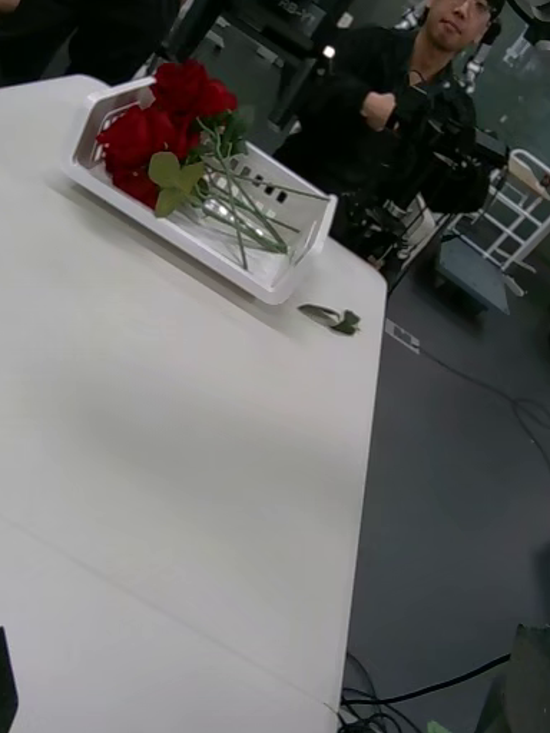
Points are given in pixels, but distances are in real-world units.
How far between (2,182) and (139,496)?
45.9cm

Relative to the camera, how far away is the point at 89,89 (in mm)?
1036

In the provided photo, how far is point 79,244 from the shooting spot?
0.689 m

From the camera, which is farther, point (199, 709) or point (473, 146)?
point (473, 146)

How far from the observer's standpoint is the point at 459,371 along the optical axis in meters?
2.927

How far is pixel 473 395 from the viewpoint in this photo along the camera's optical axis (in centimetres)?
280.5

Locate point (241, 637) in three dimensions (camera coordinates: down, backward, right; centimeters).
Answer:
(21.7, -44.8, -2.7)

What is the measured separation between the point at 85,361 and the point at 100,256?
19.0 cm

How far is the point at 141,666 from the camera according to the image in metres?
0.392

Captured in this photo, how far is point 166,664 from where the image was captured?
0.402 metres

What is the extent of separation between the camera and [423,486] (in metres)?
2.070

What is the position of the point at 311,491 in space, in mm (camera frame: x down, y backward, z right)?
(135, -608, 39)

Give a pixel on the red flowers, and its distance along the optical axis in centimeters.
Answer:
(161, 132), 73.8 centimeters

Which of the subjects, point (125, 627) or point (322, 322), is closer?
point (125, 627)

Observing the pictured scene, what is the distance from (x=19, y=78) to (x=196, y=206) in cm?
117.8

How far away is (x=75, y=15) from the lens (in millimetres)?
1575

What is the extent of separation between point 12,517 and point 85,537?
56 millimetres

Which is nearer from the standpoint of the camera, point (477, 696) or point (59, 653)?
point (59, 653)
